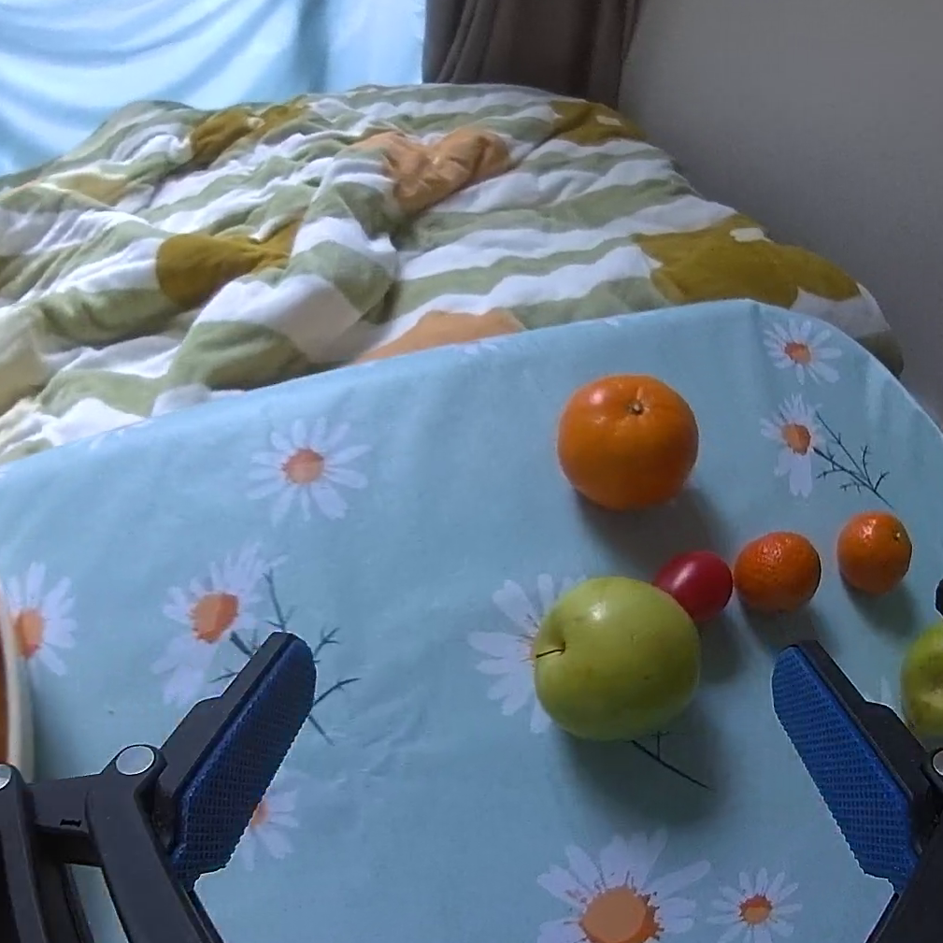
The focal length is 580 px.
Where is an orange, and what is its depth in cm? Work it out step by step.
Location: (625, 436)
Edge pixels: (557, 442), (698, 442)
Size in the image = 698 - 557 = 141 px
Actual size ≈ 5.6 cm
Depth = focal length × actual size / size in the image = 580 × 5.6 / 141 = 23.0 cm
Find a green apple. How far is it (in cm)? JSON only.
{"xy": [615, 648], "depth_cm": 16.1}
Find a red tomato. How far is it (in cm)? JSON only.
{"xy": [698, 579], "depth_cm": 20.3}
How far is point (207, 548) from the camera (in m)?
0.20
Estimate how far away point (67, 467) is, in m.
0.21
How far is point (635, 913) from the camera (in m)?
0.15
